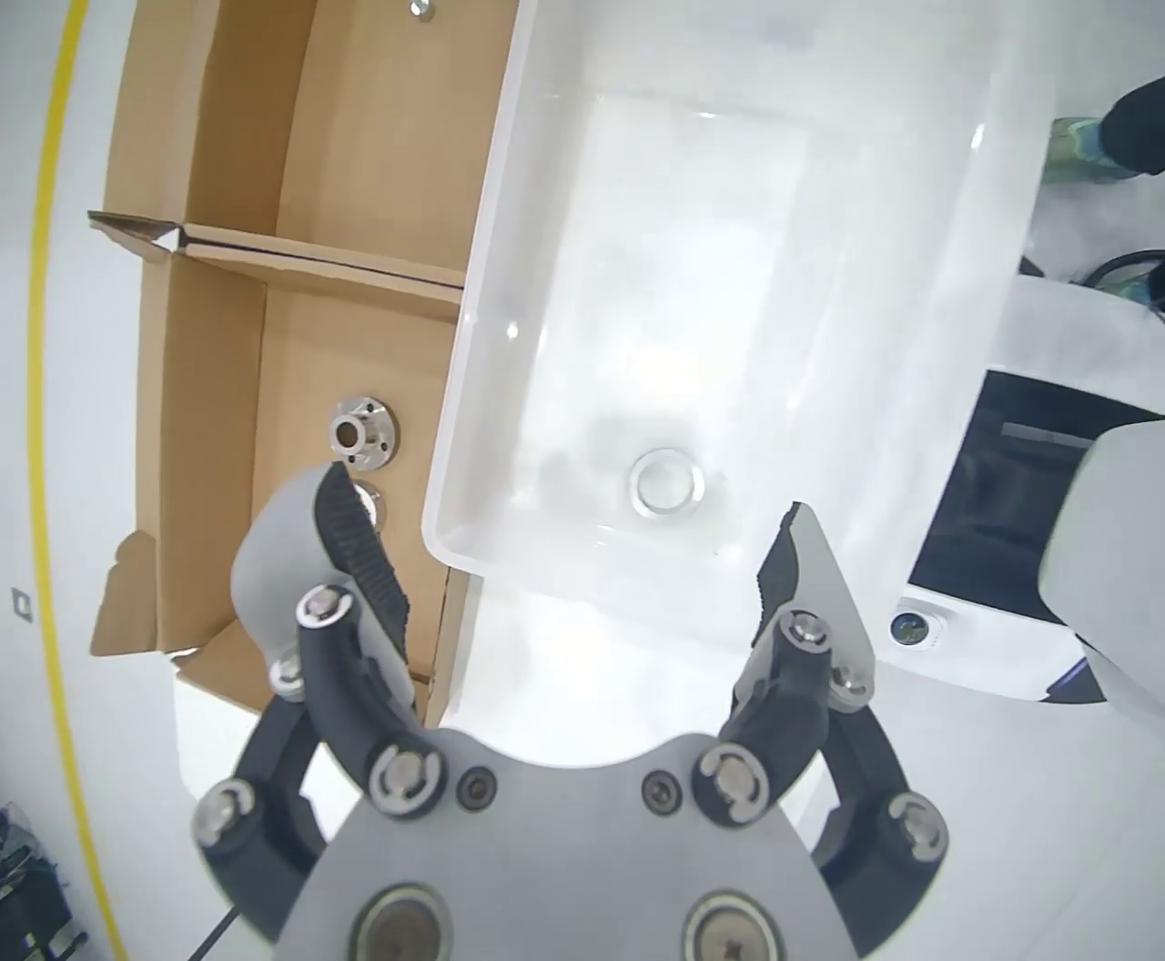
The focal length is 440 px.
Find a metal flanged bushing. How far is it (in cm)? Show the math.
Position in the image: (361, 435)
Endpoints: (364, 397), (364, 470)
Size in the image = 470 - 397 = 73 px
Actual size ≈ 5.4 cm
Depth = focal length * actual size / size in the image = 440 * 5.4 / 73 = 32.5 cm
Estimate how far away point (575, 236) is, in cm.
27.6
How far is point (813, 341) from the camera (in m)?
0.262
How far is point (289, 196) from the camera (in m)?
0.309
